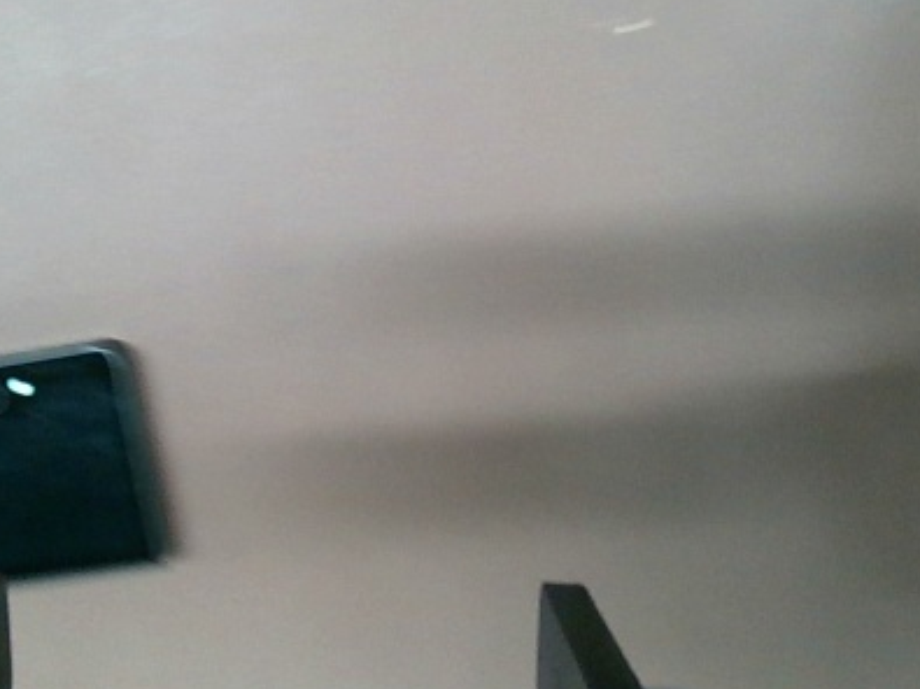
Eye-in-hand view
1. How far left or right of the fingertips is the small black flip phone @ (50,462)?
left: 9.3 centimeters
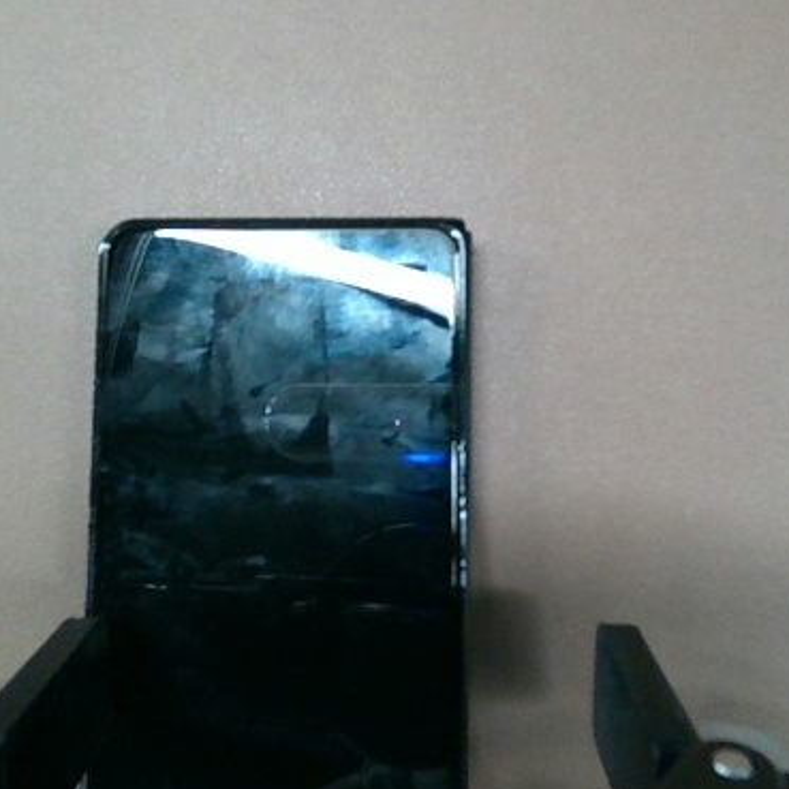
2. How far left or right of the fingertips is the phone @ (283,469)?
left: 1.4 centimeters
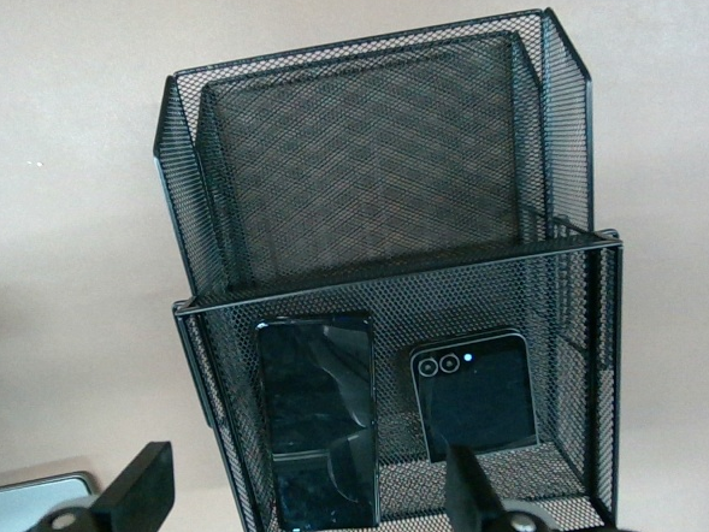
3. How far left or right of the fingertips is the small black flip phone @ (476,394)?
right: 9.4 centimeters
